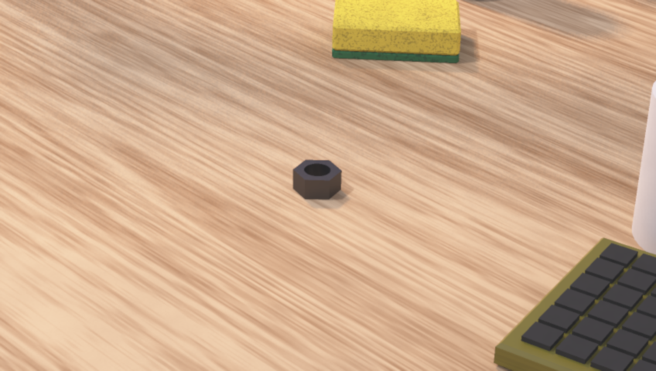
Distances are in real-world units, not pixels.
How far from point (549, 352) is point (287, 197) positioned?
0.22 metres

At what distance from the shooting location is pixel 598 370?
73.7 cm

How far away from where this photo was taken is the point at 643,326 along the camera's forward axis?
2.513ft

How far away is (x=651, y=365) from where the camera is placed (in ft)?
2.42

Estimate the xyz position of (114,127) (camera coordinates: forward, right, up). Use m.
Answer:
(0.981, -0.140, 0.038)

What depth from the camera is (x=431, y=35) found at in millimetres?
1074

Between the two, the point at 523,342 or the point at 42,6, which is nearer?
the point at 523,342

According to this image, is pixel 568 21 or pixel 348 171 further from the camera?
pixel 568 21

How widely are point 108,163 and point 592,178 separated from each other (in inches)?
11.92

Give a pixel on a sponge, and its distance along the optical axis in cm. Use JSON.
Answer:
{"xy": [397, 30], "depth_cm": 107.3}

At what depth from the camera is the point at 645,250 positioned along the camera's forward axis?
863 millimetres

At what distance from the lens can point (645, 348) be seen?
754mm

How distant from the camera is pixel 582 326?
765 mm

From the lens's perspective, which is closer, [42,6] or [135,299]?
[135,299]

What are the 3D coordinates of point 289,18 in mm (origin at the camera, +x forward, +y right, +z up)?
(1150, -29, 128)

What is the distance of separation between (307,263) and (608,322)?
17.3cm

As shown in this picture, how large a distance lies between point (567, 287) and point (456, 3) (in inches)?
14.47

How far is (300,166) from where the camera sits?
91.3 centimetres
